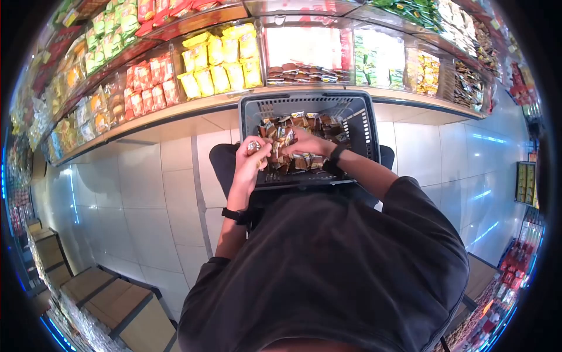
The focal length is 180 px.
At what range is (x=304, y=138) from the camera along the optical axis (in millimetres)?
532

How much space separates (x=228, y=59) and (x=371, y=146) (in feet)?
1.92

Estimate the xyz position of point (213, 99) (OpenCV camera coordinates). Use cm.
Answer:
(-22.5, -27.9, 58.6)

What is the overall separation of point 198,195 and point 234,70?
922mm

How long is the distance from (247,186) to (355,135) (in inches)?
20.79

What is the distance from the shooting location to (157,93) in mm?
509

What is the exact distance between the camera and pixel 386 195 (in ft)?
1.16

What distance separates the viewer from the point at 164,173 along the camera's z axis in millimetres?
1185

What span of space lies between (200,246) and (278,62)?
127.1 cm

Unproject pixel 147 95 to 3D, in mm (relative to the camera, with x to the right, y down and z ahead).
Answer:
(-482, -303, 502)

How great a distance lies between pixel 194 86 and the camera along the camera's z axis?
1.693 feet

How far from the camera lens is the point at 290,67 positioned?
1.781ft

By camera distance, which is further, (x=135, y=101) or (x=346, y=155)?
(x=135, y=101)

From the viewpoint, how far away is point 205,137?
1.14 m

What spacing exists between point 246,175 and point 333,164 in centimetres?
24.5

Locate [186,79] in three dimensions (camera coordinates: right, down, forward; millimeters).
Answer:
(-301, -327, 495)

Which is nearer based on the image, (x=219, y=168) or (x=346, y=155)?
(x=346, y=155)

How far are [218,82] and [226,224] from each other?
443 mm

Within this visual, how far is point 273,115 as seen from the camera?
752 millimetres

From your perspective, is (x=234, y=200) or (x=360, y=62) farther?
(x=360, y=62)

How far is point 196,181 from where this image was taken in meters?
1.18
